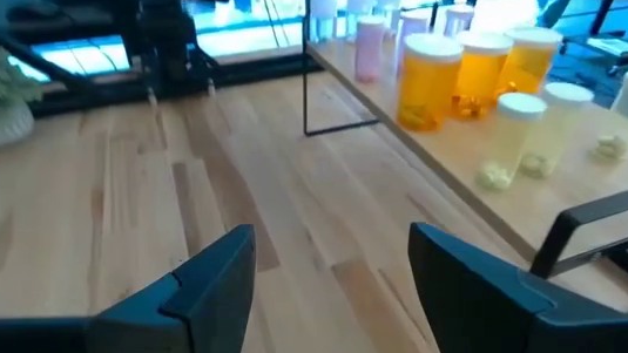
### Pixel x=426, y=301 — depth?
Roughly 9.4 cm from the viewpoint.

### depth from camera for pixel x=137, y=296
I'd say 6.4 cm.

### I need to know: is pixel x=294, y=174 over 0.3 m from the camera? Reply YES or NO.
YES

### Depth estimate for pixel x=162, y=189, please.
48.5 cm.

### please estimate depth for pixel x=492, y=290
Looks like 6.8 cm.

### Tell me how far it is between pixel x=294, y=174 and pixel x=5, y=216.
Close to 35.7 cm.

